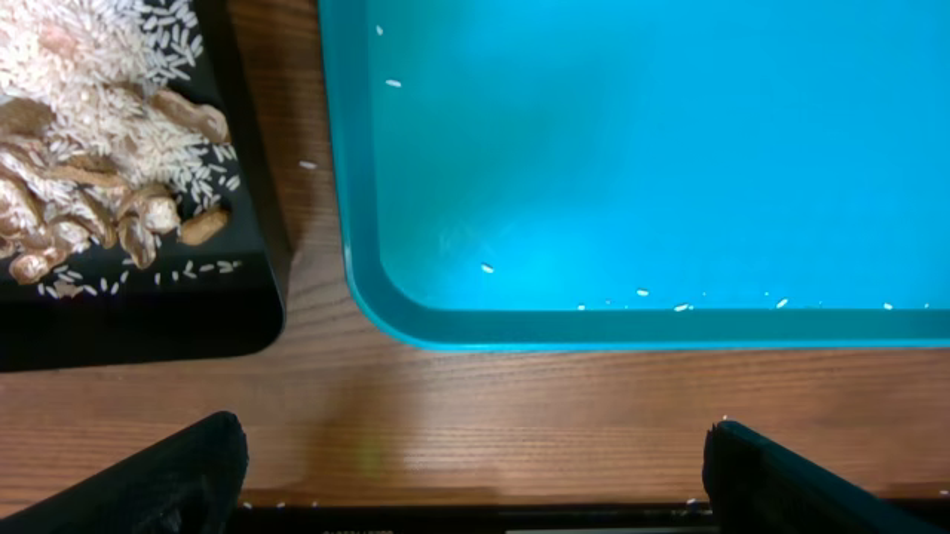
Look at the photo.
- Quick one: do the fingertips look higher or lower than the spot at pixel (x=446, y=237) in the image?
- lower
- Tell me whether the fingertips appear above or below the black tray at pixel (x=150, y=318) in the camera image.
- below
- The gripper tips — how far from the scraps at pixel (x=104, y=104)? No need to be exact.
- roughly 0.18m
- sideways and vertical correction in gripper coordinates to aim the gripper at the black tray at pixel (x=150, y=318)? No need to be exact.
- 0.15m left, 0.05m down
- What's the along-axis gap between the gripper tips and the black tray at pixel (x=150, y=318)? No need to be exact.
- roughly 0.12m
